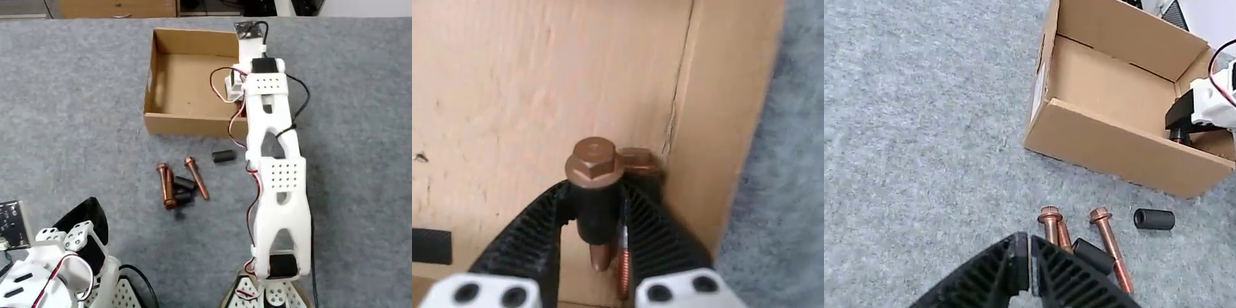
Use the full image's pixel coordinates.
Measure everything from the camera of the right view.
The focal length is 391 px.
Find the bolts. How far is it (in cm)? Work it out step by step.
Pixel: (1111, 247)
Edges: (1096, 208), (1131, 283)
Size in the image = sqrt((1131 - 1096)^2 + (283 - 208)^2) = 83 px
True size ≈ 6.7 cm
Depth = focal length * true size / size in the image = 391 * 6.7 / 83 = 31.6 cm
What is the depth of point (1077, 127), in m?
0.328
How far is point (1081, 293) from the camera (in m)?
0.100
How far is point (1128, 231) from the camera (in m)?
0.352
